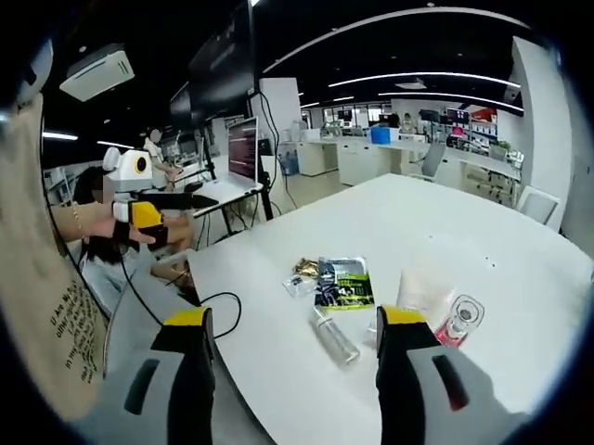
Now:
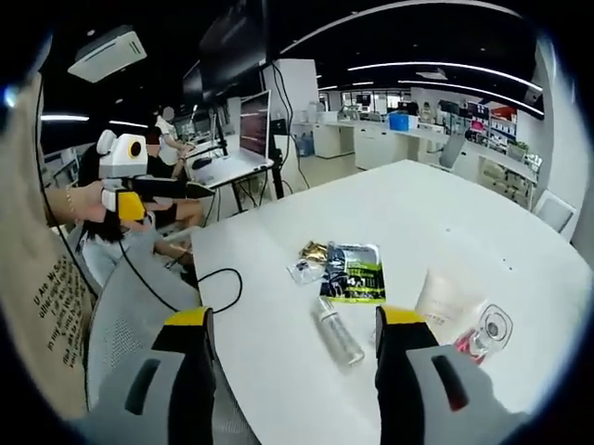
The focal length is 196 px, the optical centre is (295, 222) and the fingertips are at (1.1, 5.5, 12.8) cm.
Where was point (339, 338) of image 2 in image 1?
[336, 340]
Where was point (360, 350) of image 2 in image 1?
[355, 349]
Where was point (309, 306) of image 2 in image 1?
[306, 315]
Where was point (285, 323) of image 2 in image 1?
[285, 332]
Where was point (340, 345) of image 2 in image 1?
[337, 346]
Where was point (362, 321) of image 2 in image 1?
[354, 324]
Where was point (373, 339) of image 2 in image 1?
[371, 340]
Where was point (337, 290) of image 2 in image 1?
[329, 300]
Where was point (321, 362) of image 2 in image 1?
[320, 365]
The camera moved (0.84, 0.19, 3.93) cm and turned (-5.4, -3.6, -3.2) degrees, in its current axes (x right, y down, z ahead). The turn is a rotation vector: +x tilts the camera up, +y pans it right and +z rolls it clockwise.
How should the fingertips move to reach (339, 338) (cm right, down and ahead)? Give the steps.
In image 1: (336, 340)
Lens distortion: too large to triangulate
Depth ≈ 23.2 cm
Right of the camera ≈ 6.2 cm
Down from the camera ≈ 16.1 cm
Offset = (right, down, depth) - fingertips = (6.2, 16.1, 23.2) - (1.1, 5.5, 12.8) = (5.1, 10.6, 10.4) cm
Between the fingers? no
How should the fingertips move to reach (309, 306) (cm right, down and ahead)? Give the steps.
In image 1: (306, 315)
Lens distortion: too large to triangulate
Depth ≈ 30.9 cm
Right of the camera ≈ 2.4 cm
Down from the camera ≈ 14.2 cm
Offset = (right, down, depth) - fingertips = (2.4, 14.2, 30.9) - (1.1, 5.5, 12.8) = (1.3, 8.7, 18.1) cm
Between the fingers? no
